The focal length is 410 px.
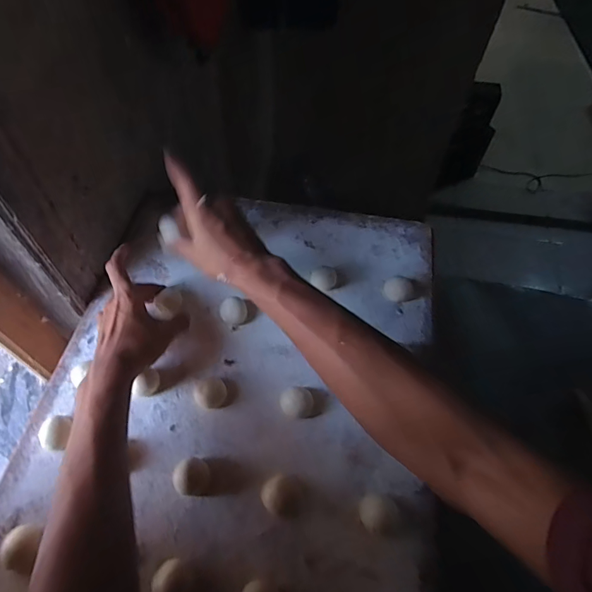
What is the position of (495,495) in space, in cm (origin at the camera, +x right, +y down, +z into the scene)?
(12.9, 13.1, 29.5)

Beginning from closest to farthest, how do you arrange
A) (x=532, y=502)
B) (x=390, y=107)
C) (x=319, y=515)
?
(x=532, y=502) → (x=319, y=515) → (x=390, y=107)

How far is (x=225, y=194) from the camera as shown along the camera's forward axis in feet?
3.183

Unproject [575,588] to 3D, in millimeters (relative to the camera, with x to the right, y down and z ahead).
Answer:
(151, 160, 252)

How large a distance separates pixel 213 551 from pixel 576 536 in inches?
10.92

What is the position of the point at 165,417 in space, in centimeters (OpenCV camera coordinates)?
(-14.2, 12.9, 43.5)

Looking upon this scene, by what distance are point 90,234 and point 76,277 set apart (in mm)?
57

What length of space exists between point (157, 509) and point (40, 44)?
45.7cm

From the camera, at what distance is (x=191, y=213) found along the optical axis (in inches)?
16.07

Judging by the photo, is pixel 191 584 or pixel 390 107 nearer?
pixel 191 584

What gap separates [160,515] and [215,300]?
0.241 meters

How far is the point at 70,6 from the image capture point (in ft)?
1.297

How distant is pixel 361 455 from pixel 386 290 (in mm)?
198

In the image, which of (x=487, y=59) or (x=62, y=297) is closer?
(x=62, y=297)

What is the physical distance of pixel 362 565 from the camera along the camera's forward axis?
0.382 metres

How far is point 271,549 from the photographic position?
37.9 cm

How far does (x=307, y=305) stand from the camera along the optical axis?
37.8 centimetres

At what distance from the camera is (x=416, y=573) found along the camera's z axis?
1.259 feet

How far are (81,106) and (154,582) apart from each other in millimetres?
486

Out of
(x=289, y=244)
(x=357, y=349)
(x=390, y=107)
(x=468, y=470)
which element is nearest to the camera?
(x=468, y=470)

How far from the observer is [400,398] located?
0.333m

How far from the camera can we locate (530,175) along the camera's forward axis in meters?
2.063

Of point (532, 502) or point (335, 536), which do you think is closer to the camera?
point (532, 502)
